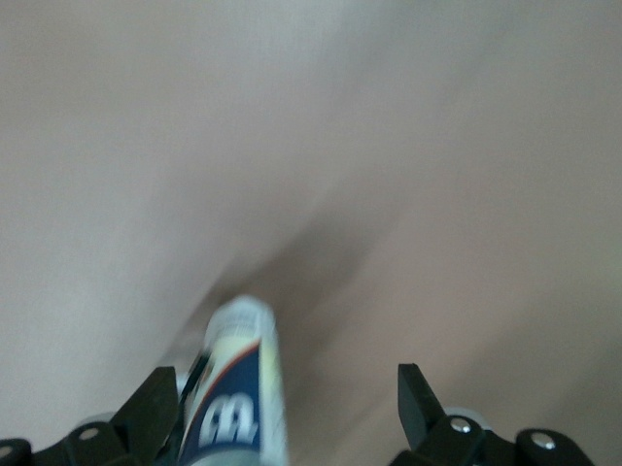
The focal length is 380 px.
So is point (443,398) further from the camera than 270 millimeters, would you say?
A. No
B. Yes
B
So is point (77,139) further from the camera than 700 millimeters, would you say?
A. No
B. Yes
A
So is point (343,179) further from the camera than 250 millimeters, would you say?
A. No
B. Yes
B
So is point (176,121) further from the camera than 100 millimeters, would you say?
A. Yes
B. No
A
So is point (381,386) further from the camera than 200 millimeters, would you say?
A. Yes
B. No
A
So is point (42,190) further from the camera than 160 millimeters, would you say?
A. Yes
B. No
A
